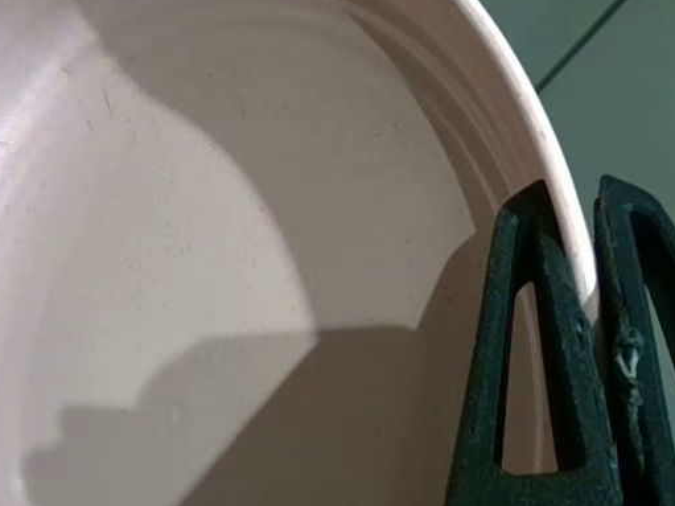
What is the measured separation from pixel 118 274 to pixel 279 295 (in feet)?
0.14

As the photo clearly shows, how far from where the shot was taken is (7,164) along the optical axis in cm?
21.7

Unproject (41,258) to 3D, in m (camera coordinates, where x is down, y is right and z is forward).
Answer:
(0.001, -0.067, 0.219)

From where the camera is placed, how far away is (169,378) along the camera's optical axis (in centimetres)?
20.4

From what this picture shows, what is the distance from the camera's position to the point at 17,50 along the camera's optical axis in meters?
0.20

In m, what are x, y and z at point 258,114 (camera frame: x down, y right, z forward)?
(-0.030, -0.016, 0.192)

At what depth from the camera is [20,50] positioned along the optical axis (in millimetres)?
204

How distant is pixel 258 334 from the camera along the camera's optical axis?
194 millimetres

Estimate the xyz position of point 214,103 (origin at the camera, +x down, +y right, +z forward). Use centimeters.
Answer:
(-3.3, -2.6, 19.9)

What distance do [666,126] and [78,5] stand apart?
0.740ft

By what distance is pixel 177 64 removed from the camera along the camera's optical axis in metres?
0.20

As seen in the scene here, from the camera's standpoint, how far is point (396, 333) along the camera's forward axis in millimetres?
176

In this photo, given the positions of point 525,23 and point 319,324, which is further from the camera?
point 525,23

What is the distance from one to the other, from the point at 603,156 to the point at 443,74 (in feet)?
0.73

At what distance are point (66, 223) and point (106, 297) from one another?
0.066ft

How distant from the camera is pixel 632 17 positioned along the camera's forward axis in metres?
0.32

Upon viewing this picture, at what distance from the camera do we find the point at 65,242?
0.712 ft

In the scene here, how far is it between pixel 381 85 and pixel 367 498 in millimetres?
83

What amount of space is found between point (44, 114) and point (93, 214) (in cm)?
2.5
